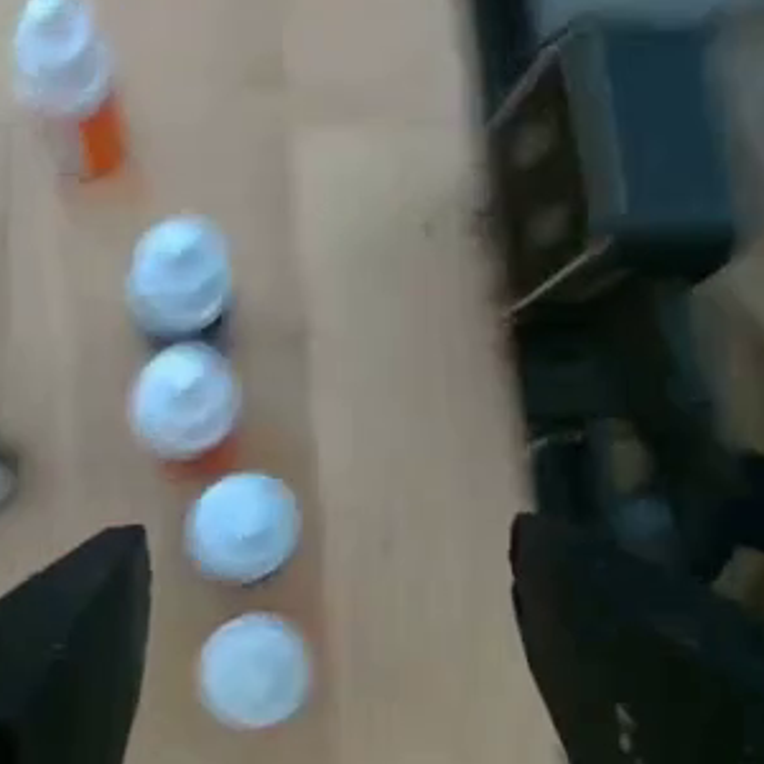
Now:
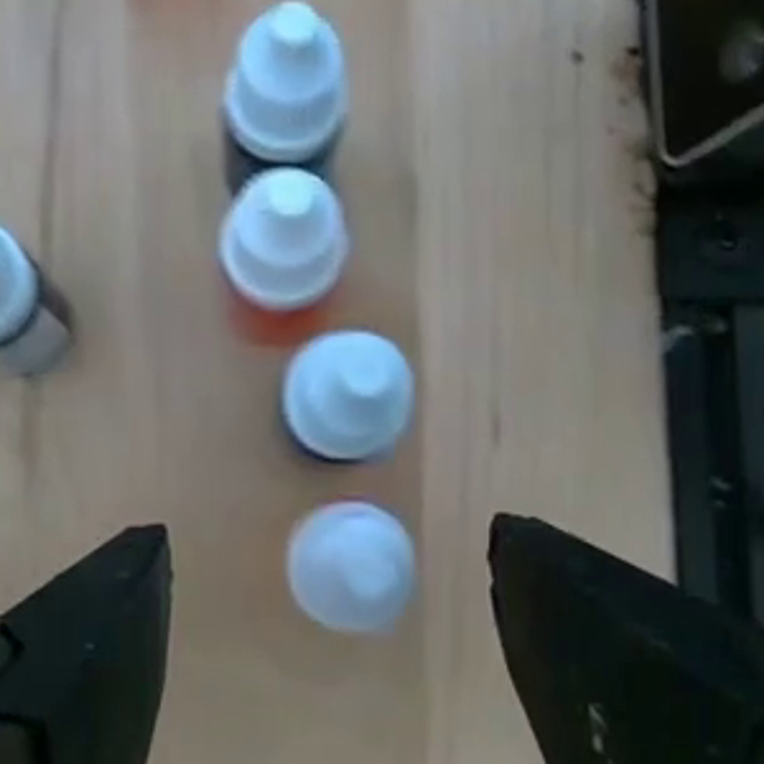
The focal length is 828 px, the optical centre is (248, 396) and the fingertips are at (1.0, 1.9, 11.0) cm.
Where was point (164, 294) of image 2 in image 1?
[97, 441]
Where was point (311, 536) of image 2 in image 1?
[221, 647]
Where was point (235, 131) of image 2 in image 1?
[137, 319]
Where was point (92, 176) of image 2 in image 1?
[33, 346]
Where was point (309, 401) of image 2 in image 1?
[209, 536]
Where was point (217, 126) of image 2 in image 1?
[126, 312]
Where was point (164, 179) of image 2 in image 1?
[96, 342]
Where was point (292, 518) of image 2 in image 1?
[205, 632]
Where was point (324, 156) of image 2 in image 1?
[217, 326]
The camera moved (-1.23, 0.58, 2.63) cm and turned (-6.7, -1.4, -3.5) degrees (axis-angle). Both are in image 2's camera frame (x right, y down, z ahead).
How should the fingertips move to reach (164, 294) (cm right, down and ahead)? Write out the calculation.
Same point in image 1: (97, 441)
Lens distortion: small
Without the rotation = (97, 441) rotated by (6.7, 1.4, 3.5) degrees = (118, 335)
Disparity in x = 118 - 164 = -46 px
Pixels from centre = 118 - 248 = -130 px
Depth = (focal length × move right - pixels from centre × move ahead) / disparity = (828 × (-1.23) - (-130) × 2.63) / (-46) = (-1018.44 - (-341.9)) / (-46) = -676.54 / (-46) = 14.7 cm
Right of the camera = (x - centre x) × depth / focal length = (164 - 248) × 14.7 / 828 = -1.5 cm
Down from the camera = (y - centre y) × depth / focal length = (294 - 396) × 14.7 / 828 = -1.8 cm
From the fingertips = (right, down, depth) - fingertips = (-1.5, -1.8, 14.7) - (1.0, 1.9, 11.0) = (-2.5, -3.7, 3.7) cm
Between the fingers? no
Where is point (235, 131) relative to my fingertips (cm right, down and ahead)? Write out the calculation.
Same point in image 1: (137, 319)
Lens distortion: small
Without the rotation = (137, 319) rotated by (6.7, 1.4, 3.5) degrees = (164, 214)
Disparity in y = 214 - 131 = 83 px
Pixels from centre = 214 - 396 = -182 px
Depth = (focal length × move down - pixels from centre × move ahead) / disparity = (828 × 0.58 - (-182) × 2.63) / 83 = (480.24 - (-478.66)) / 83 = 958.9 / 83 = 11.6 cm
Right of the camera = (x - centre x) × depth / focal length = (235 - 248) × 11.6 / 828 = -0.2 cm
Down from the camera = (y - centre y) × depth / focal length = (131 - 396) × 11.6 / 828 = -3.7 cm
From the fingertips = (right, down, depth) - fingertips = (-0.2, -3.7, 11.6) - (1.0, 1.9, 11.0) = (-1.2, -5.6, 0.6) cm
Between the fingers? no
